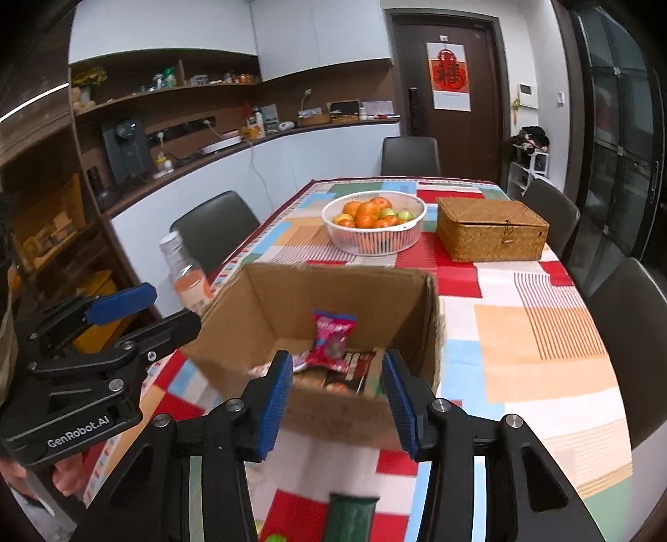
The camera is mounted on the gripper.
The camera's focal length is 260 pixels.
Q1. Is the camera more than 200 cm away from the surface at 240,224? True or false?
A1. False.

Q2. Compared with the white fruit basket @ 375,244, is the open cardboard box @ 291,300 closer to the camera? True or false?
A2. True.

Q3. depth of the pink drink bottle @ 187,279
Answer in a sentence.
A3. The distance from the camera to the pink drink bottle @ 187,279 comes out to 38.9 cm.

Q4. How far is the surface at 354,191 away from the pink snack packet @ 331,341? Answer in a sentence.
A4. The distance separating the surface at 354,191 and the pink snack packet @ 331,341 is roughly 78.8 cm.

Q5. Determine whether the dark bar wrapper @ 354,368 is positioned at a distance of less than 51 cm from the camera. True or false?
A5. True.

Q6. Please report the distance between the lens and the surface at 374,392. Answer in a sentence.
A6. The surface at 374,392 appears at a camera distance of 29.8 cm.

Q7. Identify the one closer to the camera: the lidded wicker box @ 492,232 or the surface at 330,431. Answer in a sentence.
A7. Of the two, the lidded wicker box @ 492,232 and the surface at 330,431, the one nearest the camera is the surface at 330,431.

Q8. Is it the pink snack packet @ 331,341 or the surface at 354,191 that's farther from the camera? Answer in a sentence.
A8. Of the pink snack packet @ 331,341 and the surface at 354,191, the more distant from the viewpoint is the surface at 354,191.

